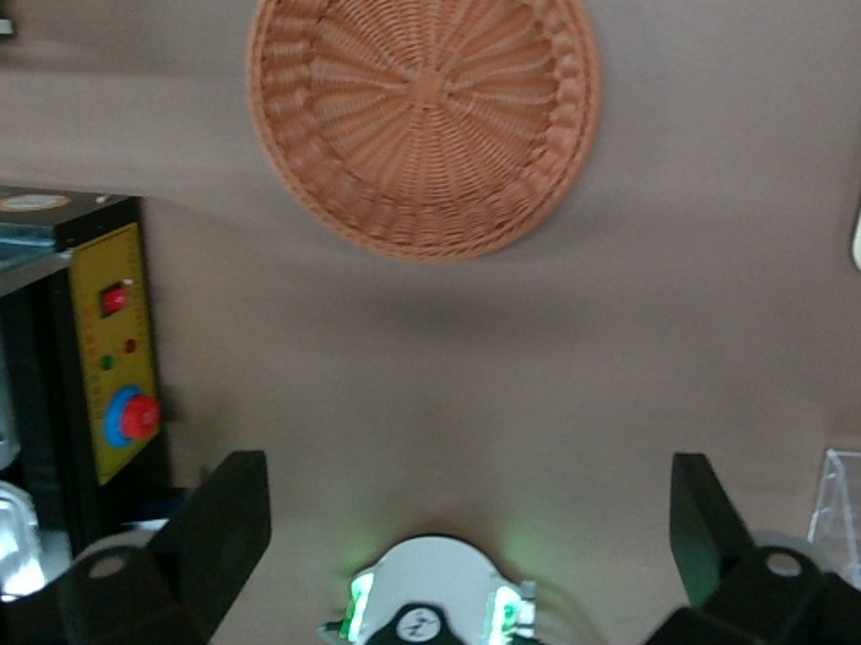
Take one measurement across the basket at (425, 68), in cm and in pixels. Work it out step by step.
Real size ≈ 28.8 cm
Edges: (250, 78), (598, 78)
Size in pixels = 598 - 250 = 348 px
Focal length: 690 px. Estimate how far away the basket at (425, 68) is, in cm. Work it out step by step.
Depth = focal length * real size / size in pixels = 690 * 28.8 / 348 = 57.1 cm
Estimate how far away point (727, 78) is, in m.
0.598
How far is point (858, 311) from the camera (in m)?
0.652
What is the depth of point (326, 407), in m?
0.718
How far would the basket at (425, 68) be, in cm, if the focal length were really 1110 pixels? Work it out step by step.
Depth = focal length * real size / size in pixels = 1110 * 28.8 / 348 = 91.9 cm
